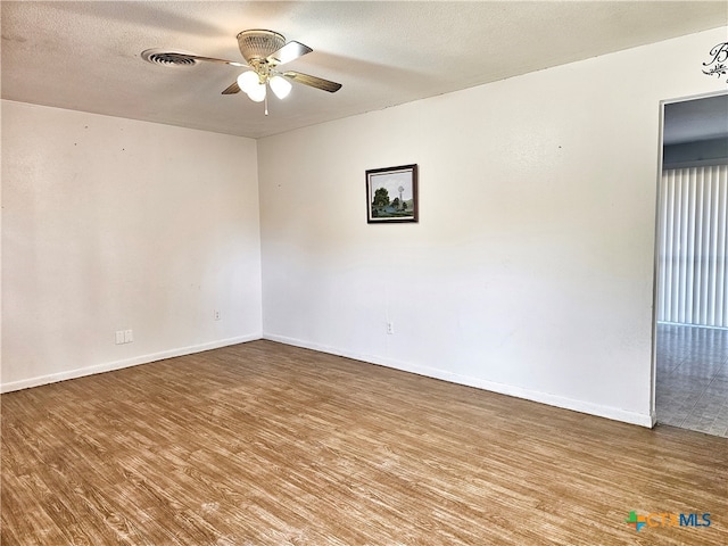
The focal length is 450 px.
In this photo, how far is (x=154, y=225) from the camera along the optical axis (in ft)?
16.0

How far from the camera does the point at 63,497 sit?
90.8 inches

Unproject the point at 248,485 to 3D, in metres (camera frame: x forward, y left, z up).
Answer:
(2.41, 0.62, -1.14)

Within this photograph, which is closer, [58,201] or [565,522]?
[565,522]

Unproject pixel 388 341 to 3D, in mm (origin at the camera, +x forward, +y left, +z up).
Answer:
(4586, -249, -702)

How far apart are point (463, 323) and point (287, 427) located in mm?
1753

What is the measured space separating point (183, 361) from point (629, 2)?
4.82 m

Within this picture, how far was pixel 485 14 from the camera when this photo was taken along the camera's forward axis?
2445 millimetres

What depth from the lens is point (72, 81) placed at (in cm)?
343

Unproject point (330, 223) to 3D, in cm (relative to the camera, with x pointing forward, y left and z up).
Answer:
(502, 37, 55)

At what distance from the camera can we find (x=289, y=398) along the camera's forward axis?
3707 millimetres

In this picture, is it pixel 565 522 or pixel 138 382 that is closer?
pixel 565 522

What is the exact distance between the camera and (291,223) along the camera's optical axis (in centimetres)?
543

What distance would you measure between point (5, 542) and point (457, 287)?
330 centimetres

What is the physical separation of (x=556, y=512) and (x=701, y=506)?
70cm

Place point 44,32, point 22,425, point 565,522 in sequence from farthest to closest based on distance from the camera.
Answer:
point 22,425 > point 44,32 > point 565,522

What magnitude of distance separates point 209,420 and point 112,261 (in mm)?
2271

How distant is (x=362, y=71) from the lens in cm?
331

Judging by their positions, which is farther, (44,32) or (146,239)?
(146,239)

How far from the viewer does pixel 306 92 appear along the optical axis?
380 cm

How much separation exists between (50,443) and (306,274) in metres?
2.94

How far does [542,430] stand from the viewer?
302 cm

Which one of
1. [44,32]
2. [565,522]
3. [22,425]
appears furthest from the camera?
[22,425]
